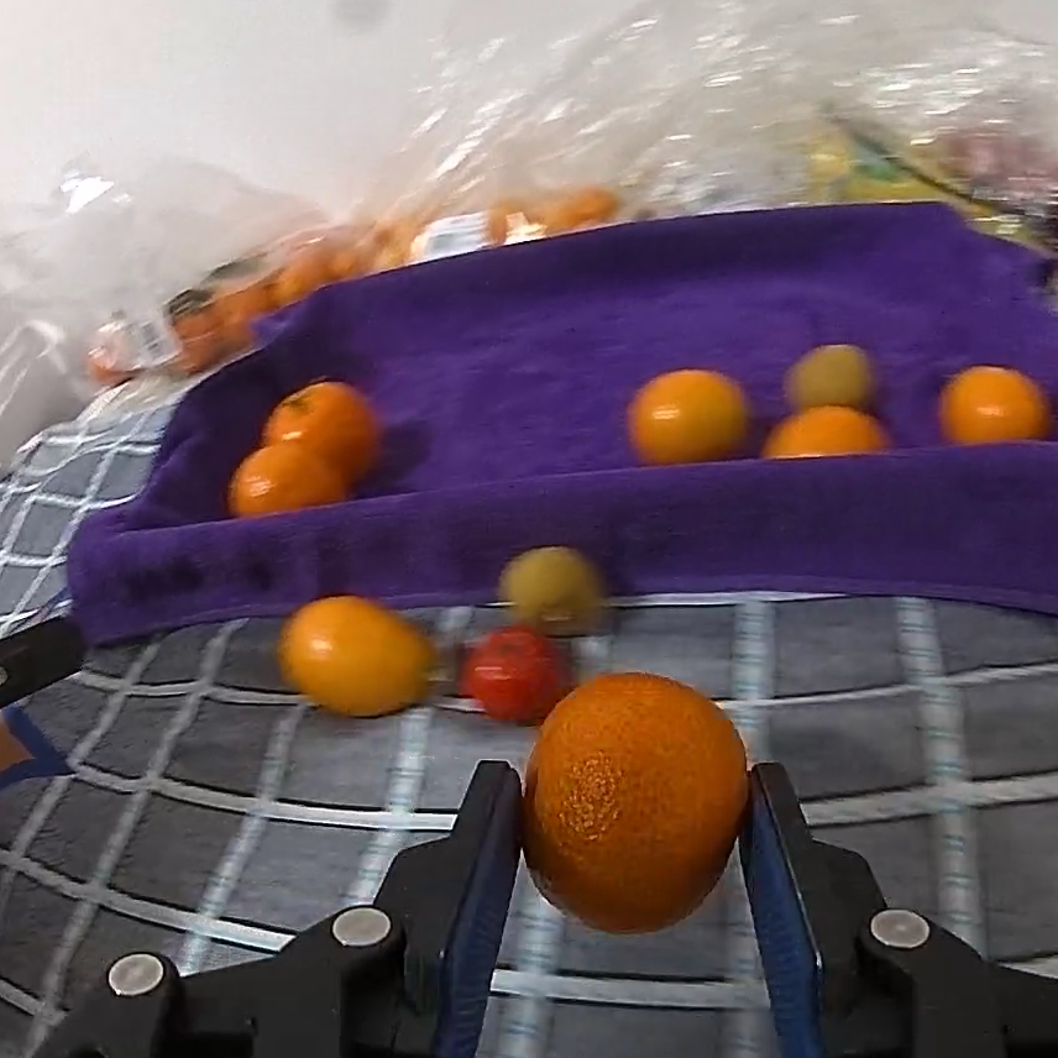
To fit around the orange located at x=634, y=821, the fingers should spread 3 centimeters.
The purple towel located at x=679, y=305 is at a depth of 33 centimeters.
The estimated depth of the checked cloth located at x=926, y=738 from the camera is 15 centimeters.
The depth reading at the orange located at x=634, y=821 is 10 centimeters.
